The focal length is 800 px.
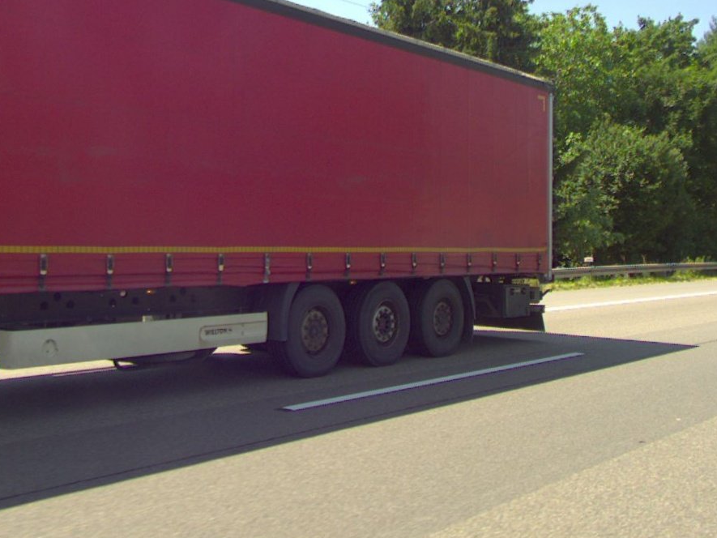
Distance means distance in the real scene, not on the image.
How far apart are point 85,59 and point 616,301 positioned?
719 inches

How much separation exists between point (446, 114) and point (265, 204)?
362 cm

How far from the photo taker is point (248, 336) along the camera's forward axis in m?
8.29

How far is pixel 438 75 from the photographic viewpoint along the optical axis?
35.6ft

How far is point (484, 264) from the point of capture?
11859mm

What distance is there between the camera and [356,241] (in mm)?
9558

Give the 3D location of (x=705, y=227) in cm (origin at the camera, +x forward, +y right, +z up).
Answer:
(5256, 2010, 245)

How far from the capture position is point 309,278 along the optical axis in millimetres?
8949

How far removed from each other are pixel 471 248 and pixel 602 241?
28090 millimetres

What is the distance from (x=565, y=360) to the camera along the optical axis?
10.9 metres

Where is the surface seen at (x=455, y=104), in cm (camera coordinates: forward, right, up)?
(1121, 126, 213)

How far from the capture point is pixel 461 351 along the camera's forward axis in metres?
11.5

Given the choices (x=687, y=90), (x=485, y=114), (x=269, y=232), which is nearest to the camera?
(x=269, y=232)

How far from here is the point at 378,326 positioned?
10.0m

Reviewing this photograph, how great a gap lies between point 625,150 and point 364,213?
35776mm

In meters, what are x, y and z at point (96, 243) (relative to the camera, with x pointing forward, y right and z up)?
(6.64, -2.25, 0.21)

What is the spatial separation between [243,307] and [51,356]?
2.55 metres

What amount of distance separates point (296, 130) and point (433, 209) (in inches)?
107

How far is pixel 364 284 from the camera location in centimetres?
1066

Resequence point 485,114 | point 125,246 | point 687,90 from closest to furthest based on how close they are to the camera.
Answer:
point 125,246
point 485,114
point 687,90

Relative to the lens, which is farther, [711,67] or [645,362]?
[711,67]

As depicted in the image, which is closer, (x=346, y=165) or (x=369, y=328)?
(x=346, y=165)

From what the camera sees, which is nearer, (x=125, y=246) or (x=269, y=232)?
(x=125, y=246)
